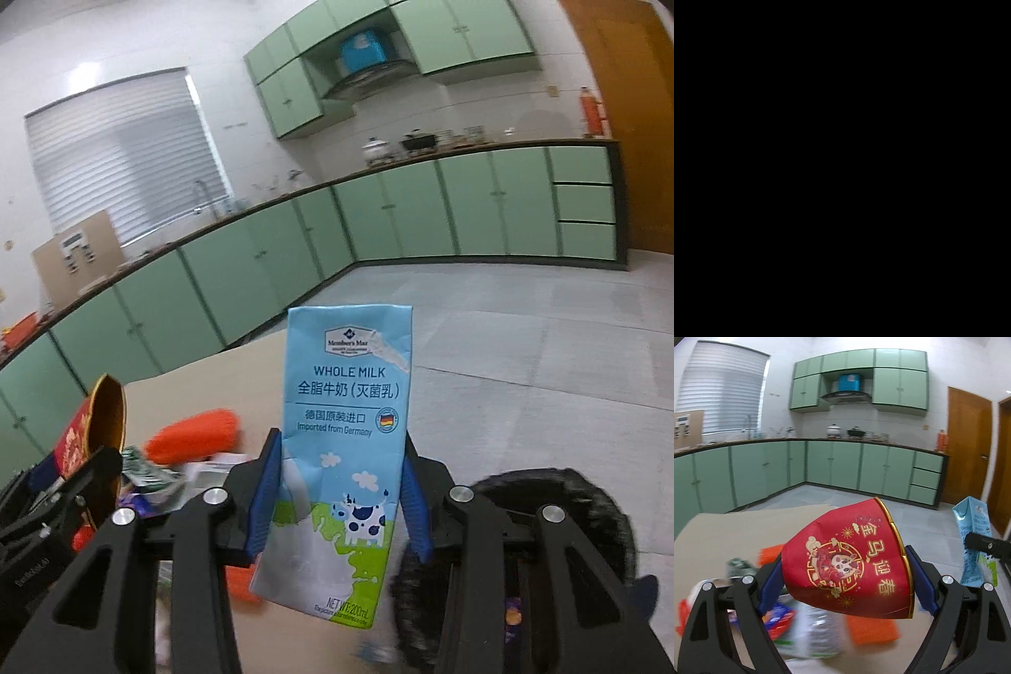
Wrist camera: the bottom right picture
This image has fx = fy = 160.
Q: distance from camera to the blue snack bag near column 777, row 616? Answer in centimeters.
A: 14.7 centimeters from the camera.
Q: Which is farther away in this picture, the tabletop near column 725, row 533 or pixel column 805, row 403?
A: It's pixel column 805, row 403.
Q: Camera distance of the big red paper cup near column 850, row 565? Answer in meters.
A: Depth: 0.090 meters.
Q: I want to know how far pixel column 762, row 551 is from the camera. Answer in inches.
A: Around 9.7 inches.
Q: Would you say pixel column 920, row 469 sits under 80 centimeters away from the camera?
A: No.
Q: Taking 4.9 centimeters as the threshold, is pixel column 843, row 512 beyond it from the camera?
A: Yes.
